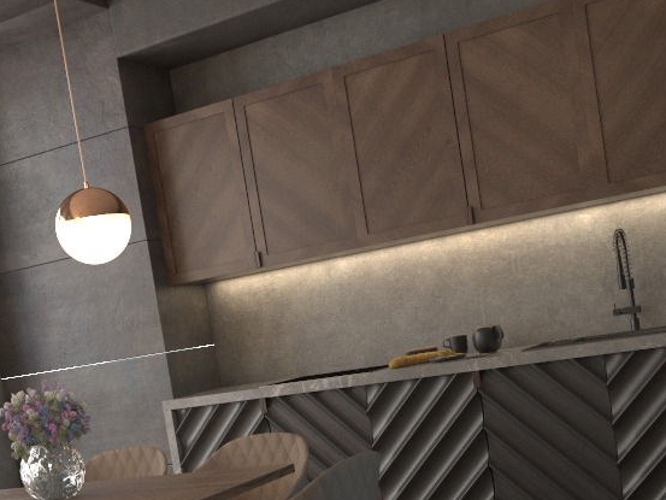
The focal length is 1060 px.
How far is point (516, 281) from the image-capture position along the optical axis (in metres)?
5.30

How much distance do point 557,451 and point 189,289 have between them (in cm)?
229

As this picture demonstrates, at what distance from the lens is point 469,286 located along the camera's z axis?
17.7ft

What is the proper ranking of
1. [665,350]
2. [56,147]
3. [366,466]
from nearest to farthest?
[366,466] → [665,350] → [56,147]

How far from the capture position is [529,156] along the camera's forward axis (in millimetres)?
4921

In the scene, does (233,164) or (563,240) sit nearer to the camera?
(563,240)

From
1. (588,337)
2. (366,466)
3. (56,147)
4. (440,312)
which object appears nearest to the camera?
(366,466)

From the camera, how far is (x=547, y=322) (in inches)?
206

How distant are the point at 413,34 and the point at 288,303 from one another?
150cm

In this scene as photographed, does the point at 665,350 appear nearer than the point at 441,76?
Yes

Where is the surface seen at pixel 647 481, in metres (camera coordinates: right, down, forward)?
(1.31, 0.96, 4.46)

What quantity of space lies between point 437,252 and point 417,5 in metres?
1.20

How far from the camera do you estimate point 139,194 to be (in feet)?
18.6

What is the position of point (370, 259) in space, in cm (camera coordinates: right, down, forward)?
(19, 5, 562)

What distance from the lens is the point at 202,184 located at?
5648mm

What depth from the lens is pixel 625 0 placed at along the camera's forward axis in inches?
187

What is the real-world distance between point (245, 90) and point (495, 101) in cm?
154

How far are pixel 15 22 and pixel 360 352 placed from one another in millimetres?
2479

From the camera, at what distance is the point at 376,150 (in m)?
5.23

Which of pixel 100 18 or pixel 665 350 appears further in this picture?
pixel 100 18

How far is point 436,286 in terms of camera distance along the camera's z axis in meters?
5.47

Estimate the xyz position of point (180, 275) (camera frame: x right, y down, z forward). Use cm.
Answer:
(-82, 13, 571)

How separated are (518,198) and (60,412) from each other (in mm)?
2416
